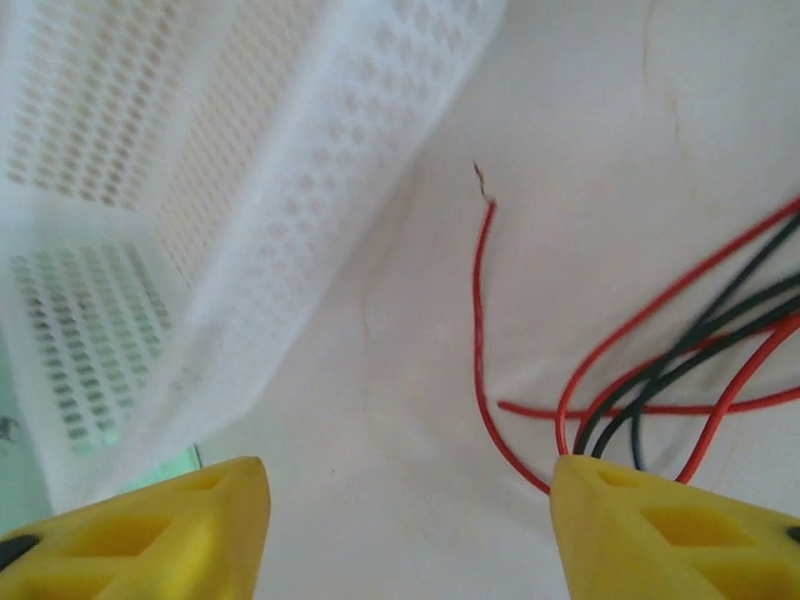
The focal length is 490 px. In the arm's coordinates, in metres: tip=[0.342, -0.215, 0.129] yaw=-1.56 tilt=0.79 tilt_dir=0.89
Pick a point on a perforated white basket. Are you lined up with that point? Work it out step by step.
Perforated white basket: pixel (204, 150)
Going straight down, the gripper lands at: (596, 395)
Error right in the picture ~ -0.252 m
Error up in the picture ~ 0.144 m
Picture right, in the arm's axes = (cos(yaw), sin(yaw)) = (cos(-1.56), sin(-1.56)) = (0.011, -1.000)
Picture up, in the arm's axes = (-sin(yaw), cos(yaw)) = (1.000, 0.011)
Move = error right * picture right + error up * picture up = -0.252 * (0.011, -1.000) + 0.144 * (1.000, 0.011) = (0.141, 0.254) m
Target = tip + move = (0.342, -0.215) + (0.141, 0.254) = (0.483, 0.039) m
Length of the move = sqrt(0.141**2 + 0.254**2) = 0.291 m
Lined up (within 0.02 m)? 0.291 >= 0.02, so no
